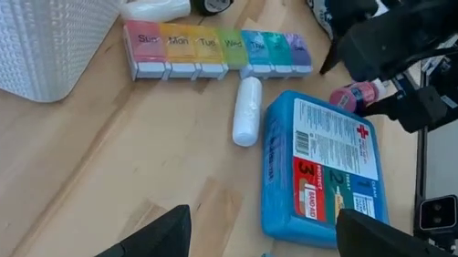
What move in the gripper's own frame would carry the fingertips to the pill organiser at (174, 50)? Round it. 7 centimeters to the left / 6 centimeters up / 22 centimeters forward
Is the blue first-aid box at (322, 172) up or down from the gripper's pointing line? down
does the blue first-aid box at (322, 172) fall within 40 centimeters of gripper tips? yes
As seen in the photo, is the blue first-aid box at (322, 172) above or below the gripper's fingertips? above
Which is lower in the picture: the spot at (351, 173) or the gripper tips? the gripper tips
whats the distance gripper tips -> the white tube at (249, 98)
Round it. 23 centimeters
